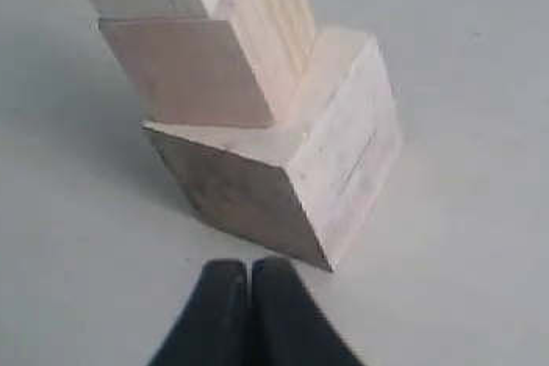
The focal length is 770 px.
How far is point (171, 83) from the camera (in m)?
0.32
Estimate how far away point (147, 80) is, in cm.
31.9
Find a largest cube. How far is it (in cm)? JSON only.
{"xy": [293, 186], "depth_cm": 30.5}
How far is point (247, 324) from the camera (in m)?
0.10
